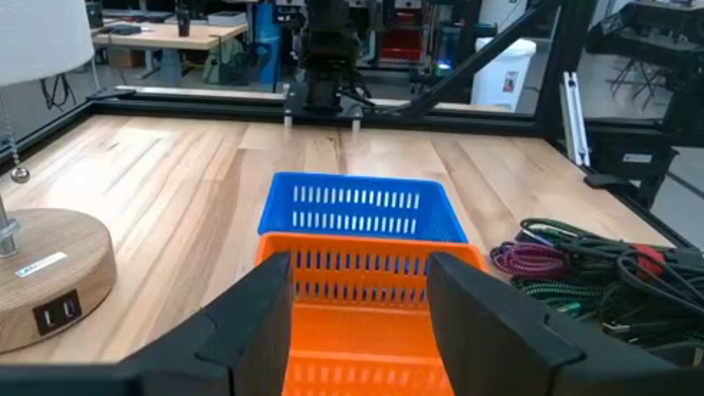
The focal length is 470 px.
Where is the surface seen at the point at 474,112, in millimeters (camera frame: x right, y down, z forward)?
(207, -146, 805)

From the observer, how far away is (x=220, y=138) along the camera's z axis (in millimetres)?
666

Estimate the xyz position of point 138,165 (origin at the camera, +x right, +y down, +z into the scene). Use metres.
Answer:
(-0.264, -0.040, 0.558)

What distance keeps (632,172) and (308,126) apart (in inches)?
21.47

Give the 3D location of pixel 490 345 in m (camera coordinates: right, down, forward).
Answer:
(0.023, 0.024, 0.078)

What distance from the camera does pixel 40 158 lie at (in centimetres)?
54.8

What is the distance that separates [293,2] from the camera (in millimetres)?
534

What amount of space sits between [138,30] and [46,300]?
1.99 metres

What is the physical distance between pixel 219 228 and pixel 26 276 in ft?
0.56

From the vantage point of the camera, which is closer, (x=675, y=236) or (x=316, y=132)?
(x=675, y=236)

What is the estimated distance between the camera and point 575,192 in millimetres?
593

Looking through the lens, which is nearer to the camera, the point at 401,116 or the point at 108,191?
the point at 108,191

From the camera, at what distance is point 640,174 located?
80.3cm

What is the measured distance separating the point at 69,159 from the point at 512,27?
25.23 inches

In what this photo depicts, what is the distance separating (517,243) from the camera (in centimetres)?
37.6

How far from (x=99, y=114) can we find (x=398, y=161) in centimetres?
48.4

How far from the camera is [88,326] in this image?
31.1cm

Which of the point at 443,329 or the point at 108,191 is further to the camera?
the point at 108,191

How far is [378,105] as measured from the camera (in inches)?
32.28

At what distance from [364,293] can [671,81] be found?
2.369 ft

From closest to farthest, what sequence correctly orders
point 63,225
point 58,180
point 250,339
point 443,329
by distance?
point 250,339
point 443,329
point 63,225
point 58,180

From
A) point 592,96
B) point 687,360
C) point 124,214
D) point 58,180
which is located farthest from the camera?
point 592,96

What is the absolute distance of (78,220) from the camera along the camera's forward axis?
371 millimetres
